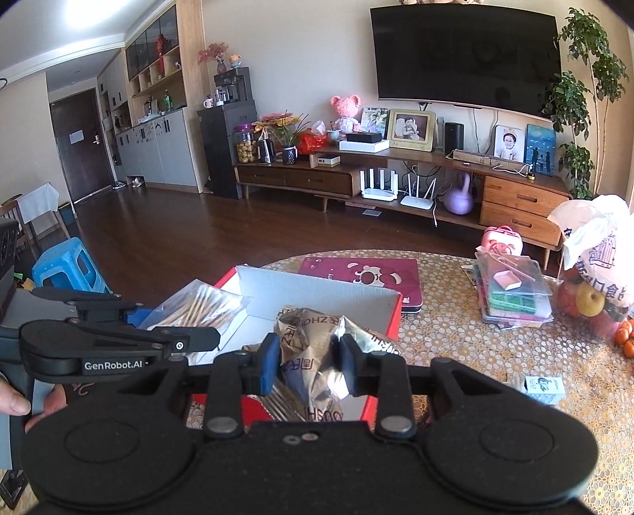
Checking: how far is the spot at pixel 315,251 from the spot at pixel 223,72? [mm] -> Around 2020 millimeters
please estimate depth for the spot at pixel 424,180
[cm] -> Around 178.8 centimeters
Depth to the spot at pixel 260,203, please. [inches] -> Around 99.3 inches
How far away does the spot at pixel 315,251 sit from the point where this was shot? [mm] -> Around 1772 millimeters
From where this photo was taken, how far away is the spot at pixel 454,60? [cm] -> Around 128.2 centimeters
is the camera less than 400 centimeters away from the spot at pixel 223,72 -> Yes
